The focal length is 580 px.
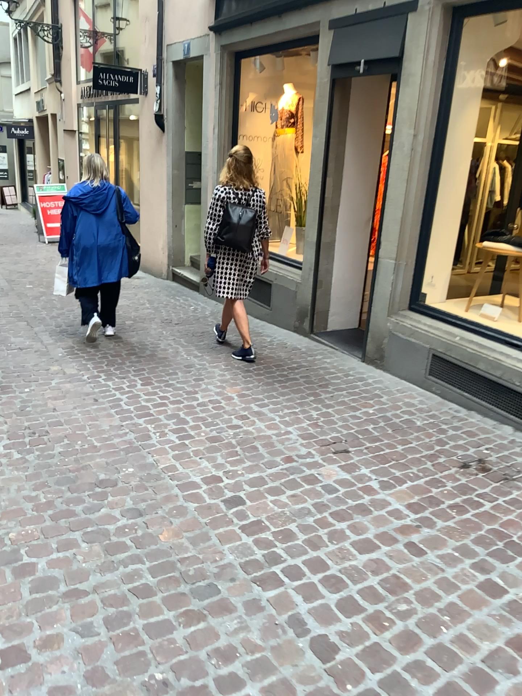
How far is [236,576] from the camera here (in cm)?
213

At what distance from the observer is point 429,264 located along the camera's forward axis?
169 inches

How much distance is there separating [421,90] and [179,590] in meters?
3.40

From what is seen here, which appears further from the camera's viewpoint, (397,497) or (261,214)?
(261,214)

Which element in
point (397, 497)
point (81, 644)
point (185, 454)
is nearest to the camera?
point (81, 644)

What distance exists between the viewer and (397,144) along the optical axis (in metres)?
4.01

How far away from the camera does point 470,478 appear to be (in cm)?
283

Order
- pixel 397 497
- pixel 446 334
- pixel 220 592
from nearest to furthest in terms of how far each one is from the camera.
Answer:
pixel 220 592 < pixel 397 497 < pixel 446 334

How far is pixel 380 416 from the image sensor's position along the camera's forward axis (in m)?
3.59

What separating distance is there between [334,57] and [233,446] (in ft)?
10.2

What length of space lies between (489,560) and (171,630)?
48.3 inches

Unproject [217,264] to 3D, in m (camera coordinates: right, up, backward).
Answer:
(-0.33, 0.59, -4.47)

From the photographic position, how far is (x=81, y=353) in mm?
4668

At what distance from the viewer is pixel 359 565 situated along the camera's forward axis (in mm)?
2201

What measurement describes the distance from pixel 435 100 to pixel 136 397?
279cm

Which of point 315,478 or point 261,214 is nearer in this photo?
point 315,478

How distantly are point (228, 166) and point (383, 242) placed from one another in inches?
50.8

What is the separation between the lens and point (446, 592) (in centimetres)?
206

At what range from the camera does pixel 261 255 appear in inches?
181

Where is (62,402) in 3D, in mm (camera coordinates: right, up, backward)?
(-1259, -395, -3705)

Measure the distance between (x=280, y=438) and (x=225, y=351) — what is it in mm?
1645

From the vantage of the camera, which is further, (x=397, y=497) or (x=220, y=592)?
(x=397, y=497)

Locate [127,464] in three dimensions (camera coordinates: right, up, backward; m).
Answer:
(-0.66, -0.63, -2.92)
